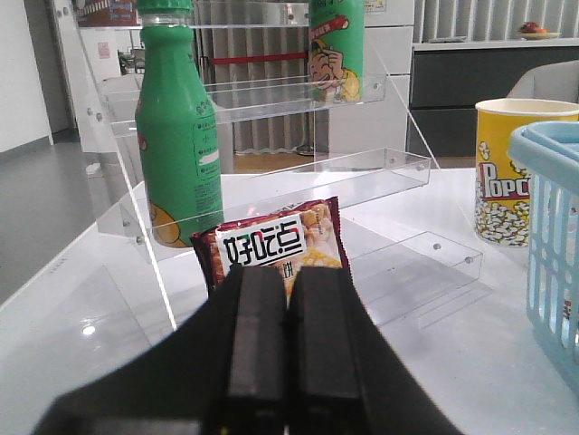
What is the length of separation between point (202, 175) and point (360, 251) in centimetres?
29.2

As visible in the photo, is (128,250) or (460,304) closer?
(460,304)

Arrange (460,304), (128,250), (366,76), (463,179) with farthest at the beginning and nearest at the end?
(463,179) > (128,250) > (366,76) > (460,304)

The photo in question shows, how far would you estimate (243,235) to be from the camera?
1.181ft

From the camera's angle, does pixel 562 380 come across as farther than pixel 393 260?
No

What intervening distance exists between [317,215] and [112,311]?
0.822 feet

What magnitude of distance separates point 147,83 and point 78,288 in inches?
11.54

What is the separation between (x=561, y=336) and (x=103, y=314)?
1.411 ft

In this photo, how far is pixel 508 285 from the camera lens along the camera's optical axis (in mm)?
498

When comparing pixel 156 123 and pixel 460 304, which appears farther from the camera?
pixel 460 304

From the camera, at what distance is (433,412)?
0.229 ft

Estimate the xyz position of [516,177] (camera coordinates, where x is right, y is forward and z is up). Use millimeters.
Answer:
(277, 549, 25)

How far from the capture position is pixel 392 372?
3.06 inches

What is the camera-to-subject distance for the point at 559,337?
0.362 metres

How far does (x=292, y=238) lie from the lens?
15.08 inches

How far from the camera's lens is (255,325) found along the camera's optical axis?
0.088 m

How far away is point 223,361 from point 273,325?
1.7cm

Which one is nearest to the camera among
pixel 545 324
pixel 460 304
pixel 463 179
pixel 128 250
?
pixel 545 324

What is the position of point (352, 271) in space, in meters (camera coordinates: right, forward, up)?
(0.075, 0.538, -0.090)

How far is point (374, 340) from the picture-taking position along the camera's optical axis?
86mm

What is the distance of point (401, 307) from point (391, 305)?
0.010m

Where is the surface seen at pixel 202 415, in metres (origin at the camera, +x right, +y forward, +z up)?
(-0.012, 0.060, -0.029)

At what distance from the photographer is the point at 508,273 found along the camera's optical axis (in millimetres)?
524
